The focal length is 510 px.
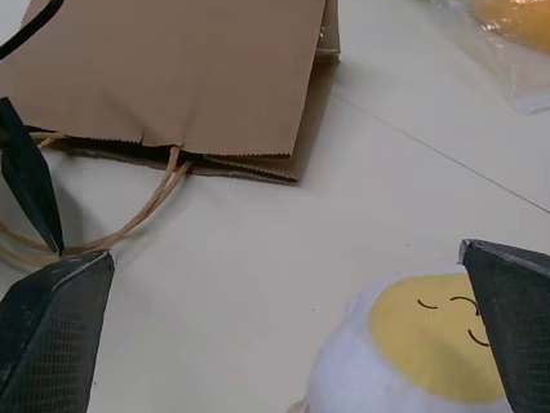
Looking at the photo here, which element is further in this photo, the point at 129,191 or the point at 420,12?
the point at 420,12

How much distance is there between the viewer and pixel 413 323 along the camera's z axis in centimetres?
15.4

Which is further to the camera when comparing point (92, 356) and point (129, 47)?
point (129, 47)

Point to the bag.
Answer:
(173, 56)

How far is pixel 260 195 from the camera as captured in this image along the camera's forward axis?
0.941ft

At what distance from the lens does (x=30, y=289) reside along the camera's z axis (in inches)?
2.85

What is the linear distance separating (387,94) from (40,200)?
9.58 inches

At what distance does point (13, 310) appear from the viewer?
0.223 ft

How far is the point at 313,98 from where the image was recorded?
1.142ft

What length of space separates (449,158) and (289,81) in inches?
4.26

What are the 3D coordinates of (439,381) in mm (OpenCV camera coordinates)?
(45, 48, 141)

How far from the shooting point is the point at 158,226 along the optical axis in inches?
10.55

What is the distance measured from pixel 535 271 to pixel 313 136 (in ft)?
0.801

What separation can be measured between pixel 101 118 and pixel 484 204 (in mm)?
225

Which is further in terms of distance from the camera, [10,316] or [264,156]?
[264,156]

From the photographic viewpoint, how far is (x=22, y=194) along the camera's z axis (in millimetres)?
231

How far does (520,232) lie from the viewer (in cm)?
27.1

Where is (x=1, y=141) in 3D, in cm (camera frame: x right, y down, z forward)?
(-13.0, -3.1, 23.3)

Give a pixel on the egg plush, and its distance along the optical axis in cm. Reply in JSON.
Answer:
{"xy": [424, 378], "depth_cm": 14.1}
